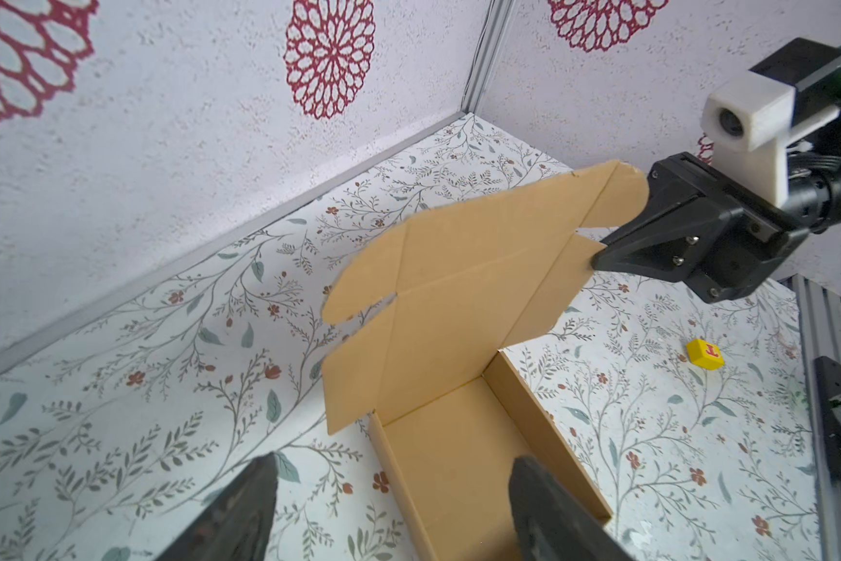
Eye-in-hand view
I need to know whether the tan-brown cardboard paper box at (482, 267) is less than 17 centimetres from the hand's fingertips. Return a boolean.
true
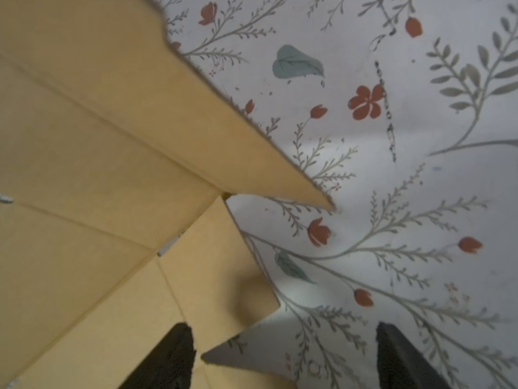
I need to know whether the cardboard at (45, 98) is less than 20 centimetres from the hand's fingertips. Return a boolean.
true
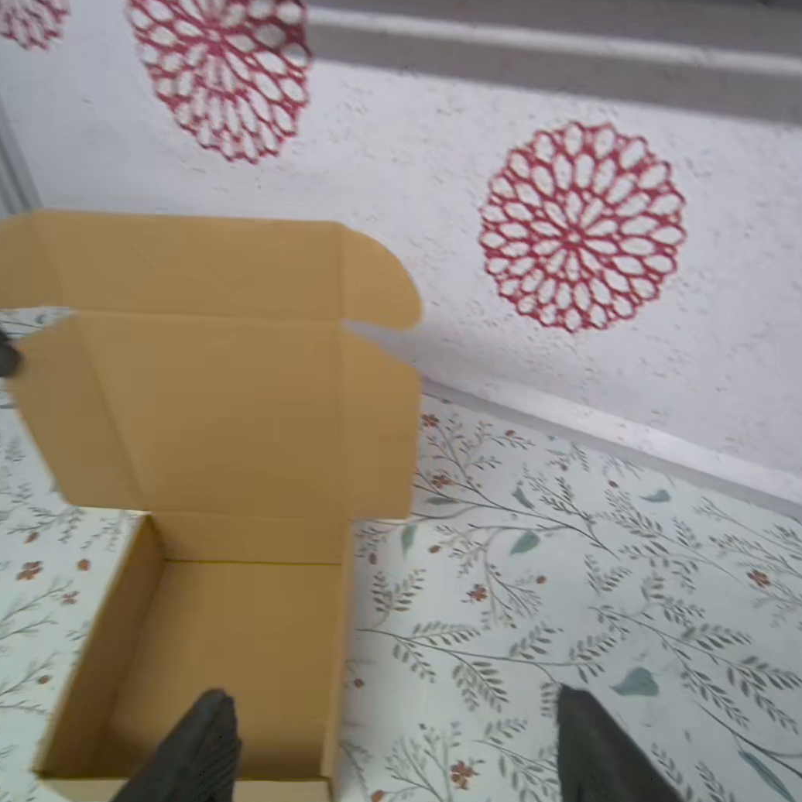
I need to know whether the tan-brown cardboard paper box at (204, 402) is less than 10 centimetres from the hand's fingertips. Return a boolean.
false
